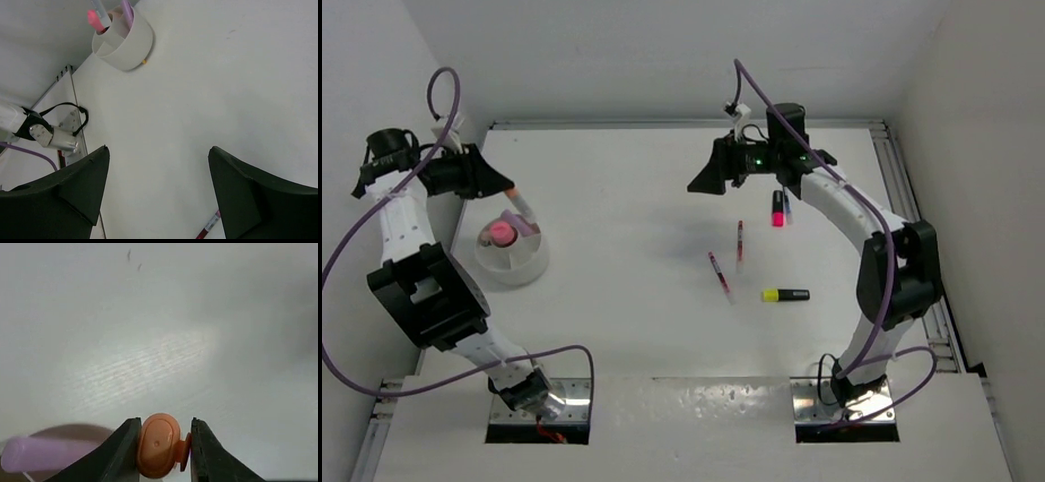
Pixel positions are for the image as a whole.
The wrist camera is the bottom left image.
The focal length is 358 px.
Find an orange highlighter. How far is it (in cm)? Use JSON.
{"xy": [160, 449], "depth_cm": 13.4}
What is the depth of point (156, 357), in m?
0.400
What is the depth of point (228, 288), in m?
0.457
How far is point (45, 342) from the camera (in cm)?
34.8
